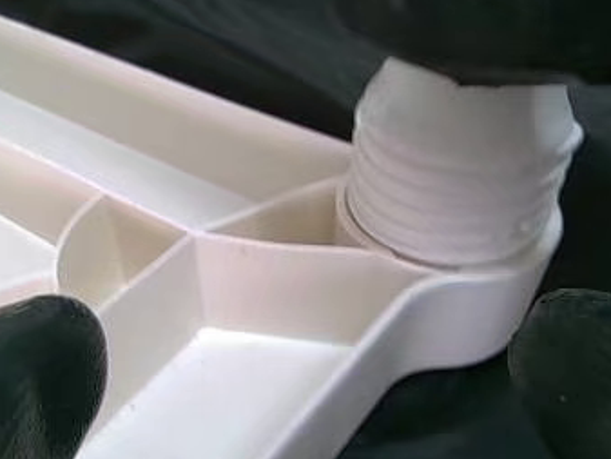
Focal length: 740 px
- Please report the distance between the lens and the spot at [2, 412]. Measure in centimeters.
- 7 cm.
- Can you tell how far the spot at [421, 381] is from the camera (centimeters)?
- 21 cm.
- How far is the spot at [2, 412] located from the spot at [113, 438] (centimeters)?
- 12 cm.
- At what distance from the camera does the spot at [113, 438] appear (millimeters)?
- 178 mm.
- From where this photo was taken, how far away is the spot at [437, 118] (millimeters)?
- 169 mm.
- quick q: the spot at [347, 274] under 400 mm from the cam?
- Yep.
